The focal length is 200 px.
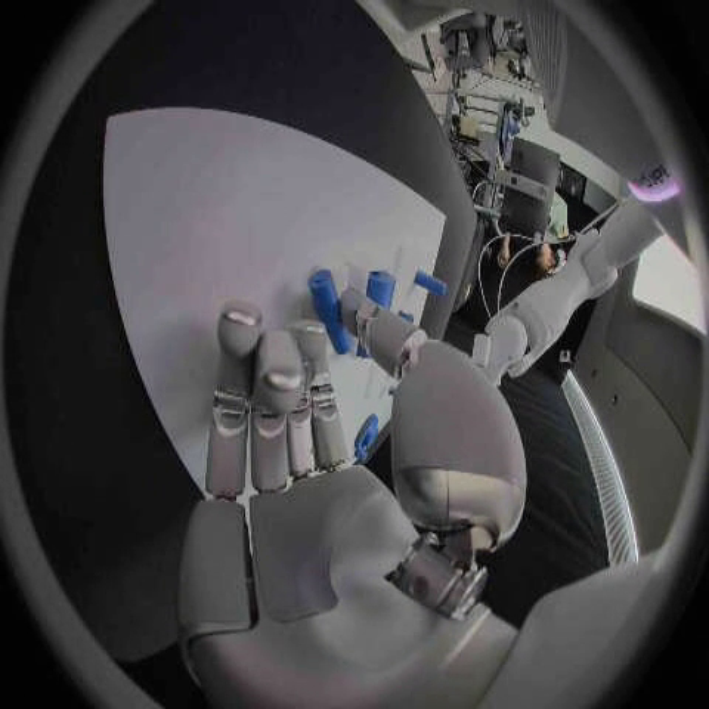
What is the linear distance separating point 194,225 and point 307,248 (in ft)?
0.219

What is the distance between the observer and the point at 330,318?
13.3 cm

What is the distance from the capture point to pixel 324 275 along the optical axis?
123 mm

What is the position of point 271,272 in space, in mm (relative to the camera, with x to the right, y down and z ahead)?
(-44, -36, 103)

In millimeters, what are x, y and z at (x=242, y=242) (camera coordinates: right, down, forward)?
(-53, -44, 84)

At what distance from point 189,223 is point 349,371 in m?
0.173

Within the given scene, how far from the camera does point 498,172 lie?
30.63 inches

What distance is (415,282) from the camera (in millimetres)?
245

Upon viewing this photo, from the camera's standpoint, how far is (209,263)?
0.075m

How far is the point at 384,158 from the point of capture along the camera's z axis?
130 mm

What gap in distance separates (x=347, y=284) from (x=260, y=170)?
0.308ft

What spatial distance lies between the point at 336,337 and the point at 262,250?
0.239 ft

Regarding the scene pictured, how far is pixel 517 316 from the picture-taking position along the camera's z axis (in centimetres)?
32.2

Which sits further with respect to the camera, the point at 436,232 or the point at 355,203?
the point at 436,232

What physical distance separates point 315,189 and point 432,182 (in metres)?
0.184

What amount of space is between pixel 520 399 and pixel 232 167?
7.882ft

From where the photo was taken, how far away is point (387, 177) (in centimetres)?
14.0

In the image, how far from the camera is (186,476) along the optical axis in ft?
0.328

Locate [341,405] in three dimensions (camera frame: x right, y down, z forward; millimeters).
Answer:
(-9, 48, 225)

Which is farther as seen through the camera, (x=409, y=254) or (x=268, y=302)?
(x=409, y=254)

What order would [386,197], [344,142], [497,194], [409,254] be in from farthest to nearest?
[497,194], [409,254], [386,197], [344,142]

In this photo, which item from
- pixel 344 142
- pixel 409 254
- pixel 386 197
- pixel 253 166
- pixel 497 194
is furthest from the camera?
pixel 497 194

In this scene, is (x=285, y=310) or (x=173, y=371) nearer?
(x=173, y=371)
